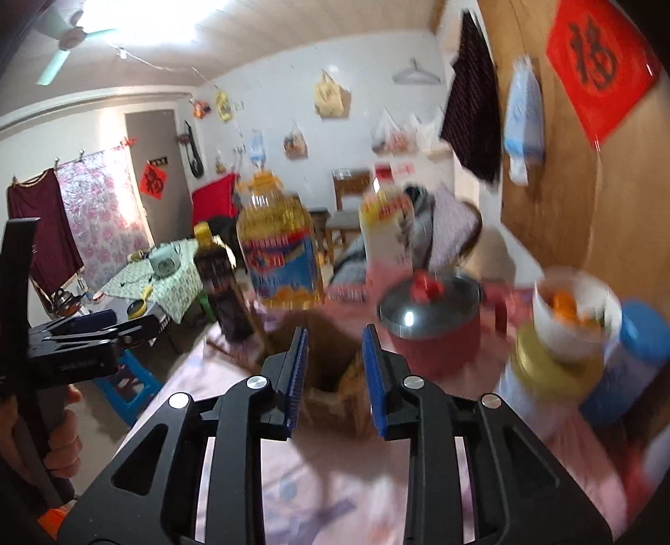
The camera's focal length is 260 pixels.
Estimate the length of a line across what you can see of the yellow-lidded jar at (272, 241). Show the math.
True size ≈ 15.9 cm
Edges: (240, 247), (313, 234)
Size in pixels = √((313 - 240)² + (247 - 234)²) = 74 px
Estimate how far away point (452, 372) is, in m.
0.364
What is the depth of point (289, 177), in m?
2.510
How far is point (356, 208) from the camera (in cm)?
250.8
